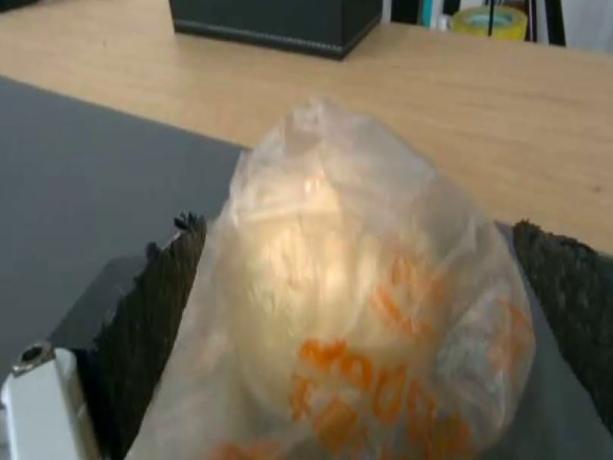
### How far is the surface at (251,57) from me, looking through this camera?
It's 344 mm away.

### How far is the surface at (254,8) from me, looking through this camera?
It's 355 mm away.

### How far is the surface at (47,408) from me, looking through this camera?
It's 62 mm away.

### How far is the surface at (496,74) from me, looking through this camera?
It's 296 mm away.

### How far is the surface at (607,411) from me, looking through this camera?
It's 80 mm away.

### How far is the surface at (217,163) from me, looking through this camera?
It's 225 mm away.

